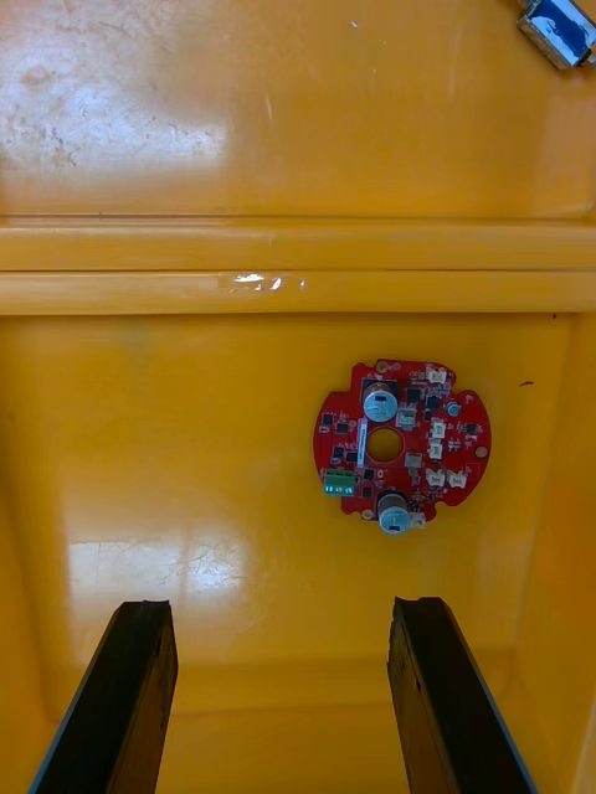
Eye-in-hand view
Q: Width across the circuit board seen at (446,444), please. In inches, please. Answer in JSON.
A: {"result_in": 3.6}
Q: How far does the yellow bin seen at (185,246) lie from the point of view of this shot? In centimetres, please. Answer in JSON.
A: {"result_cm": 16.9}
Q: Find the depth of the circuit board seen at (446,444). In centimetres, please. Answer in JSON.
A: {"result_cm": 25.4}
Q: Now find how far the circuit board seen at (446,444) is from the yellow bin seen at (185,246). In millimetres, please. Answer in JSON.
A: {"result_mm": 166}
